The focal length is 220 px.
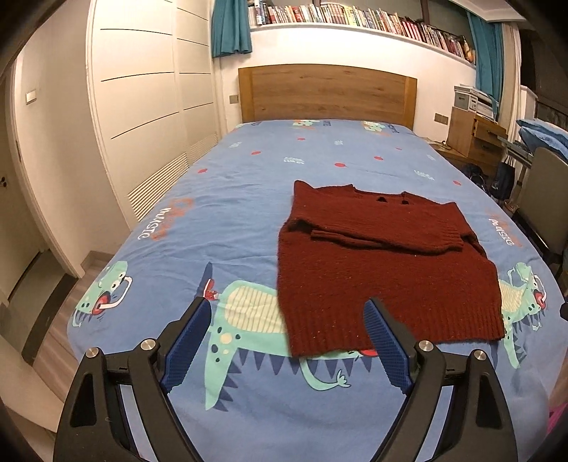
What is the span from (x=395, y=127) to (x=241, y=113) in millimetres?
1415

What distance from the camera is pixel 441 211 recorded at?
534 millimetres

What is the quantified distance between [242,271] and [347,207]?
324 millimetres

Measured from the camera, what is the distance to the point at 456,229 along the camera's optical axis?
0.46 metres

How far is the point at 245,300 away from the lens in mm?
357

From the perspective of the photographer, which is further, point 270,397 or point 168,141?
point 168,141

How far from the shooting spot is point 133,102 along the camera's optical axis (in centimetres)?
74.0

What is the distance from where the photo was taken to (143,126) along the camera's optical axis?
856mm

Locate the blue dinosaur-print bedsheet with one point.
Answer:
(248, 391)

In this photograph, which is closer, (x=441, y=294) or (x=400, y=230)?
(x=441, y=294)

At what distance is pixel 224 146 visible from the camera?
1141 millimetres

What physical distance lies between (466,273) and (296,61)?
1988 mm

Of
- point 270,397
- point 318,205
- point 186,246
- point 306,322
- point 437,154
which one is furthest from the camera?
point 437,154

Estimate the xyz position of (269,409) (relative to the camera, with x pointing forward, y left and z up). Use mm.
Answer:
(219, 18, -216)

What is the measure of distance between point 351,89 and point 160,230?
1.86 meters

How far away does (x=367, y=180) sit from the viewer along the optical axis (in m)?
0.75

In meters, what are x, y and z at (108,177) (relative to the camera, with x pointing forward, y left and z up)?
(0.726, 0.789, 0.279)

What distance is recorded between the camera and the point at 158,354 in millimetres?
64
